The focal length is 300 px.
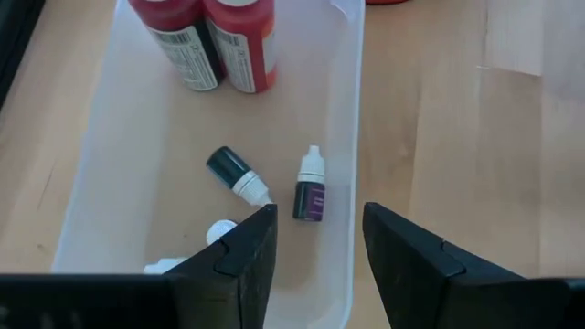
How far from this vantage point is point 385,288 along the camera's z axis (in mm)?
86

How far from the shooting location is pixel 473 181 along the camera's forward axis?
0.207 meters

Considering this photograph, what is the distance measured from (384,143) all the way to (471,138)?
6.5 cm

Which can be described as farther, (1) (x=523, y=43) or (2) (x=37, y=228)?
(1) (x=523, y=43)

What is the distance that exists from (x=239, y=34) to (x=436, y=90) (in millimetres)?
152

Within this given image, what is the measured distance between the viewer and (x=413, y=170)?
20.8 centimetres

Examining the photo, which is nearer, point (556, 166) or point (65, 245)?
point (65, 245)

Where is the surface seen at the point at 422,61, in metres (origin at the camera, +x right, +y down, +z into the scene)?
(0.098, -0.082, 0.226)

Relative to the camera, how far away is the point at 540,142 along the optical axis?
8.43 inches

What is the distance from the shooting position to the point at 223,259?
2.64 inches

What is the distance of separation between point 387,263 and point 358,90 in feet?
0.527

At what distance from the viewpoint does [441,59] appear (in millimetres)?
226

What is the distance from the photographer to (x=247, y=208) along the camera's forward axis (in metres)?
0.198

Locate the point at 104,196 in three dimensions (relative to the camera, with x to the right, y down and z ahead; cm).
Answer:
(-12.8, 1.9, 19.7)

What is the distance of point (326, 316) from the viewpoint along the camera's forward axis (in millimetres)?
186

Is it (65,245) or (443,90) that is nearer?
(65,245)

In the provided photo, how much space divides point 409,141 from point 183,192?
162mm
